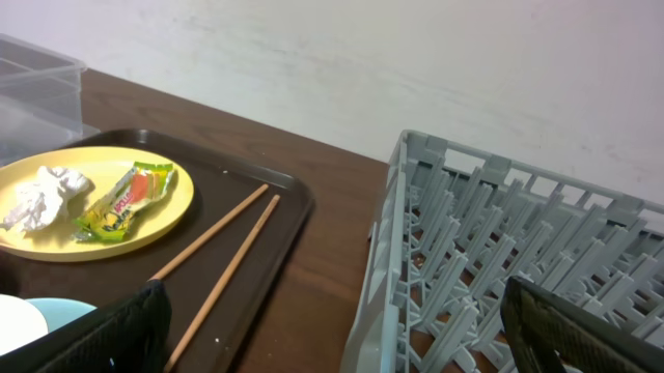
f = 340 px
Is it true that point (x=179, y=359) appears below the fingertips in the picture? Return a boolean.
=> True
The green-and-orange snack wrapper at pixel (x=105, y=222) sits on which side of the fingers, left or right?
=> Left
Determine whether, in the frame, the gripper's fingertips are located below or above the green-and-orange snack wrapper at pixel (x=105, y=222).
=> Below
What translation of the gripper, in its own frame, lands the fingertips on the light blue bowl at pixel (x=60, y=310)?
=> Left: 15.9 cm, down: 7.8 cm, forward: 7.5 cm
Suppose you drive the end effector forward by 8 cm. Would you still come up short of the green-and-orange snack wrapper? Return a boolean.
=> True
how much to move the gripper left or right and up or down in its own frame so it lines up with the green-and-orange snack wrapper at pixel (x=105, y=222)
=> Left: 21.2 cm, down: 9.1 cm
